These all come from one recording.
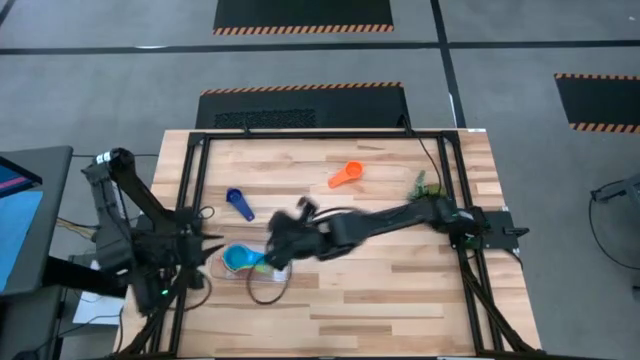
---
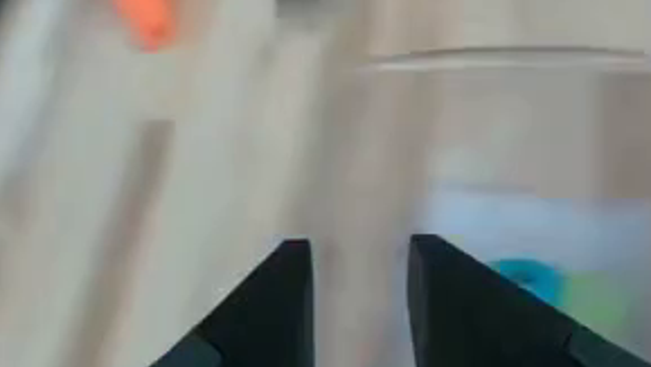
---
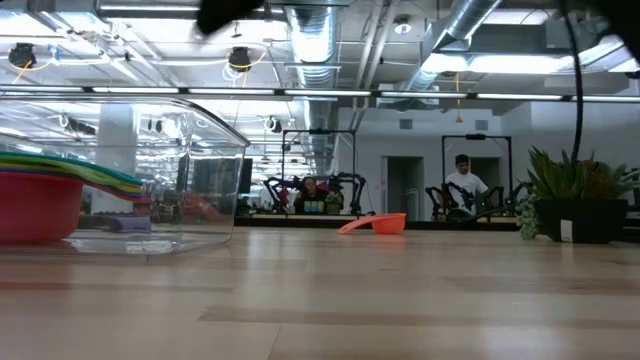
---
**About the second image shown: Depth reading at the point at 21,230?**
Looks like 49.7 centimetres.

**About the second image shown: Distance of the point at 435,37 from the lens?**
Around 46.4 centimetres.

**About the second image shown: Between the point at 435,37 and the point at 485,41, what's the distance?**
Just about 3.2 centimetres.

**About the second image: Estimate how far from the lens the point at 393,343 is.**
Around 38.2 centimetres.

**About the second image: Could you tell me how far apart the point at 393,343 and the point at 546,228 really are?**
The distance is about 9.9 centimetres.

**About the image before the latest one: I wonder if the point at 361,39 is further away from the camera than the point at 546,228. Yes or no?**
yes

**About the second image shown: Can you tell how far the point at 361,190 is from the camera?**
Roughly 43.0 centimetres from the viewpoint.

